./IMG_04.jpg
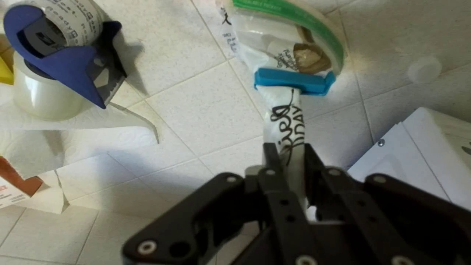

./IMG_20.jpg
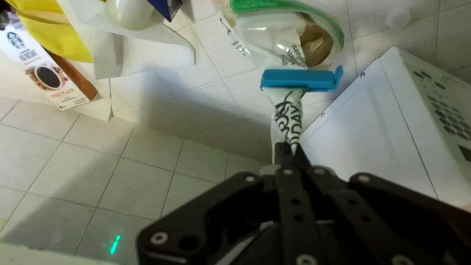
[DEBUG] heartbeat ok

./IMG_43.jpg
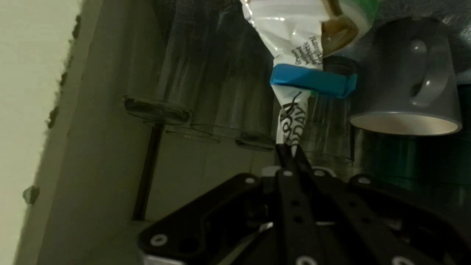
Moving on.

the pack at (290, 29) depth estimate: 158 mm
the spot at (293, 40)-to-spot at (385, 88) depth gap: 82 mm
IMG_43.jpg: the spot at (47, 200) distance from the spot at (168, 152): 300 mm
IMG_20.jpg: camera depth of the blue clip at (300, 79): 170 mm
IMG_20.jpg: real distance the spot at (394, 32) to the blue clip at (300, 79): 304 mm
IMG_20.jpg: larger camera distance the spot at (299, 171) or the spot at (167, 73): the spot at (167, 73)
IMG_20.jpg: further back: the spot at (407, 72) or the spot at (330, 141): the spot at (330, 141)
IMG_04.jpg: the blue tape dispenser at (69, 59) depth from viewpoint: 211 mm
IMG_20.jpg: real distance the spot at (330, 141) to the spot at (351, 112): 58 mm
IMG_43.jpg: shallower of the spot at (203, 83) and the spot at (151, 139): the spot at (203, 83)
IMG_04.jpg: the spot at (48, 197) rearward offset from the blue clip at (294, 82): 250 mm
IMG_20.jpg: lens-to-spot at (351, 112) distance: 419 mm
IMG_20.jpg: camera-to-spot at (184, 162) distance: 590 mm
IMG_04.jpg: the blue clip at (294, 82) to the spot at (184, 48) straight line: 124 mm
